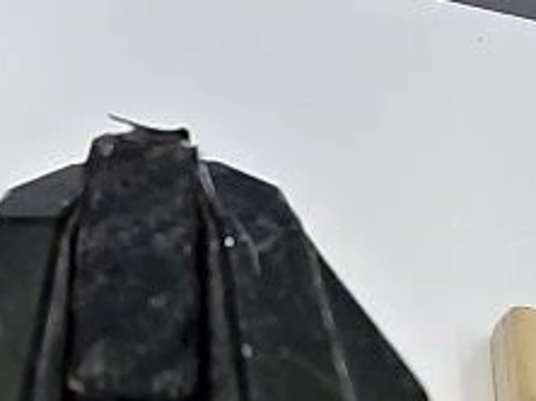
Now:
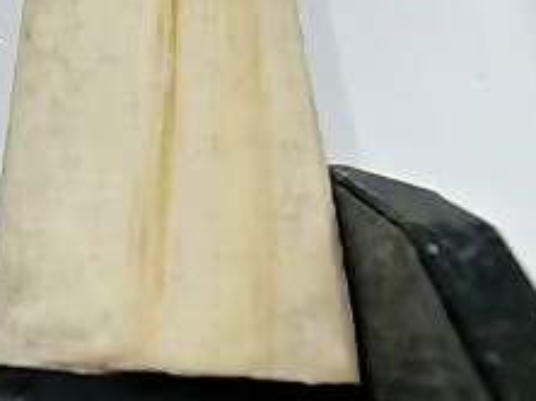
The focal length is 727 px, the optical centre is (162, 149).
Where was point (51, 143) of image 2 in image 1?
out of view
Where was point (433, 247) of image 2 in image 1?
on the gripper
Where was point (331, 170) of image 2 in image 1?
out of view
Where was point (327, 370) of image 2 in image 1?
out of view
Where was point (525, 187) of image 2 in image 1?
out of view
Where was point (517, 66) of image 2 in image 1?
out of view
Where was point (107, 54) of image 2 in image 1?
out of view
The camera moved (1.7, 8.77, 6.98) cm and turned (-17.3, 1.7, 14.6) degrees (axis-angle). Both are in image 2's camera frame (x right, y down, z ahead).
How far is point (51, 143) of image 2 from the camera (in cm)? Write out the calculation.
Same point in image 1: out of view, so can't triangulate
Depth by eye ≈ 9.1 cm
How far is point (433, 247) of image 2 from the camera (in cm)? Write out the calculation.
Same point in image 1: it moves with the camera, so can't triangulate
Depth by eye ≈ 7.2 cm
